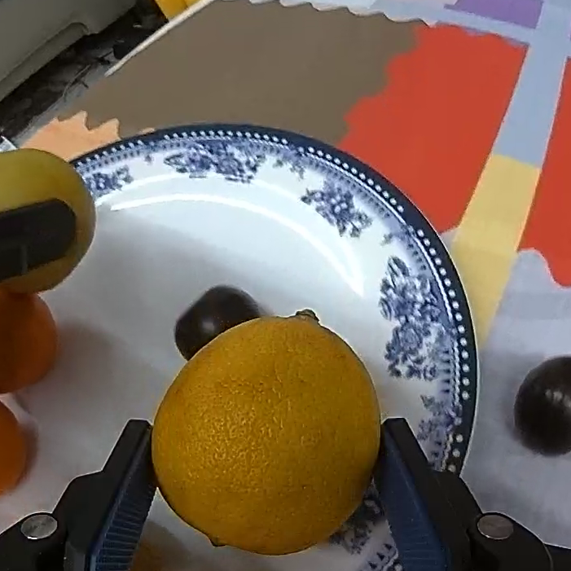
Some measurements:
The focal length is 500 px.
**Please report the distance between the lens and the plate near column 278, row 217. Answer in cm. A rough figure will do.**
20 cm

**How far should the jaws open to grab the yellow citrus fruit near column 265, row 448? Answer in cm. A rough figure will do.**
5 cm

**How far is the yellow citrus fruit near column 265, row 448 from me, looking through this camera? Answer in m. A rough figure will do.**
0.09 m

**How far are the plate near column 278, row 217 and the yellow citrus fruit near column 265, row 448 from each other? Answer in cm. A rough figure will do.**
12 cm

